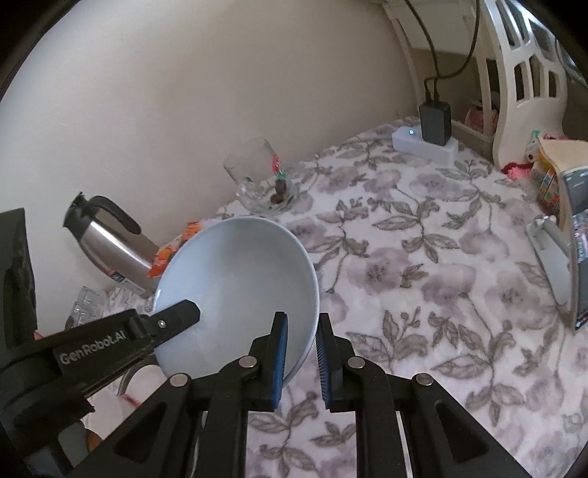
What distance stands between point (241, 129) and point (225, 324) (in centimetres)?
40.6

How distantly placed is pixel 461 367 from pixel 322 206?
11.23 inches

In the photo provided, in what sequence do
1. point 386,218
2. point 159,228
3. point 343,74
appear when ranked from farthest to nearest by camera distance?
1. point 159,228
2. point 343,74
3. point 386,218

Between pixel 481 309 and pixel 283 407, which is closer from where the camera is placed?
pixel 481 309

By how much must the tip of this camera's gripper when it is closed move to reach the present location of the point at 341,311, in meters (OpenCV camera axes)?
(0.046, 0.020, 0.110)

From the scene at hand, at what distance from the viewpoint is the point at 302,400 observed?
20.0cm

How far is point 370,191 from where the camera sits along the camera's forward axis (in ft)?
1.038

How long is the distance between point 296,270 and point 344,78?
45.4 centimetres

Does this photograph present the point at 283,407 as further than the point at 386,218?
No

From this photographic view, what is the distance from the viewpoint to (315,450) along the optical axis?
163 mm

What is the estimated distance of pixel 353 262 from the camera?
26.4 centimetres

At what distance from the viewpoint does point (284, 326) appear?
10.4cm

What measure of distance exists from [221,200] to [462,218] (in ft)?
1.608

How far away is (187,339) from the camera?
14.3 cm

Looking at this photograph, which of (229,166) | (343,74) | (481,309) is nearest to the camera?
(481,309)

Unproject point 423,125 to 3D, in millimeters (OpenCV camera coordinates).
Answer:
(190, -204, 260)

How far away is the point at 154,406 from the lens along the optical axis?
49mm

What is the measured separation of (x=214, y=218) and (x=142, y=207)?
211 mm

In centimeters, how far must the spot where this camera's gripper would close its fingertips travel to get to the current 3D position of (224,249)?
7.5

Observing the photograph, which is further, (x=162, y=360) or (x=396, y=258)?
(x=396, y=258)

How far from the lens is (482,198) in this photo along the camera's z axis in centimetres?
22.5

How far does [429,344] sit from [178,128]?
1.783ft

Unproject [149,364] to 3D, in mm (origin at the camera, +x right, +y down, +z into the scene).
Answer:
(-205, 146, 237)

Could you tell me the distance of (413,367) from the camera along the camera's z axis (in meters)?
0.173

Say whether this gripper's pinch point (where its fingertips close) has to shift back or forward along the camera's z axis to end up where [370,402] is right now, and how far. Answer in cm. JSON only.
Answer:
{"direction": "back", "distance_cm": 7.4}

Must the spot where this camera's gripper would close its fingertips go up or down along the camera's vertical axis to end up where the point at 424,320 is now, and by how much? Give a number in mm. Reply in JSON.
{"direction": "down", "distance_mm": 24}

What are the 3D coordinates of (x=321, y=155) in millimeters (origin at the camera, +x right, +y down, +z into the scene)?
(47, -213, 430)
